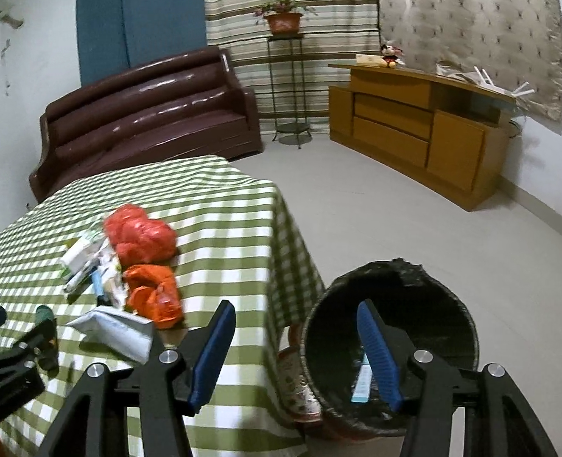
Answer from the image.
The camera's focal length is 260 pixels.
Question: I need to know: is the bin nearer the camera than the spot at (102,149) is? (yes/no)
Answer: Yes

Question: Along the viewing direction, how far away is the spot at (462,253)? A rough figure will do. Answer in a sentence.
Answer: The spot at (462,253) is at a depth of 97 cm.

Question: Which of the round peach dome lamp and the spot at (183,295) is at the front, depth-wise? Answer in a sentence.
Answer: No round peach dome lamp in view, so I can't say.

Question: Does the spot at (225,332) or the spot at (385,74) sit farther from the camera? Answer in a sentence.
Answer: Of the spot at (225,332) and the spot at (385,74), the one farther from the camera is the spot at (385,74).

